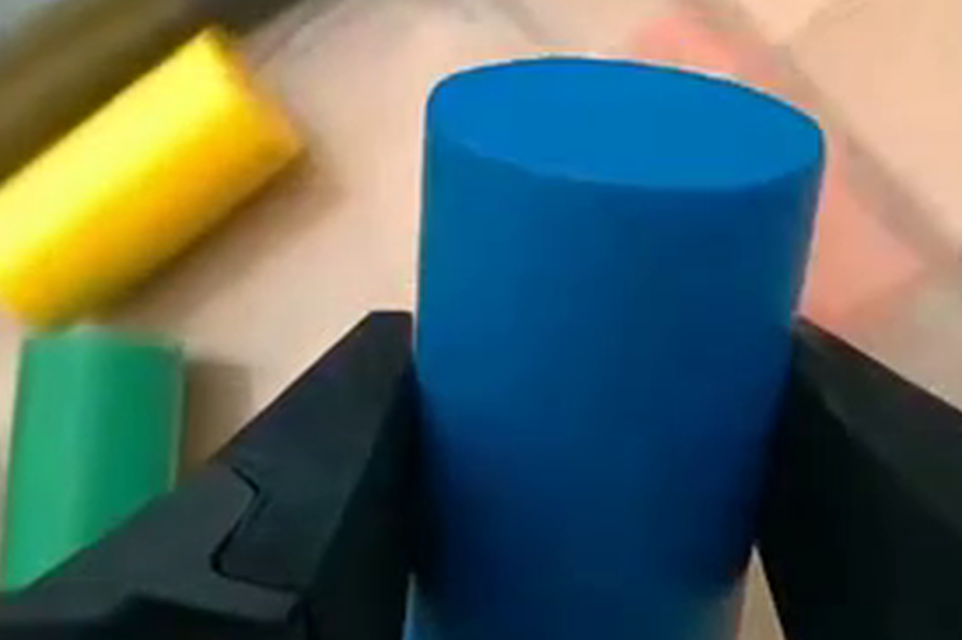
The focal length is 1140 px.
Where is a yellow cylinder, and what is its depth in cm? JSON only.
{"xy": [187, 141], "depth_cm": 20.7}
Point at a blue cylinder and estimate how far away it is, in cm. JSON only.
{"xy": [620, 173], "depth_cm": 7.3}
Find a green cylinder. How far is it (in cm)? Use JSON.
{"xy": [99, 379], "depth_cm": 19.3}
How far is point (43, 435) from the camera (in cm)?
19.2
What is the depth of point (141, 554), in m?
0.06
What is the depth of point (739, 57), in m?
0.21
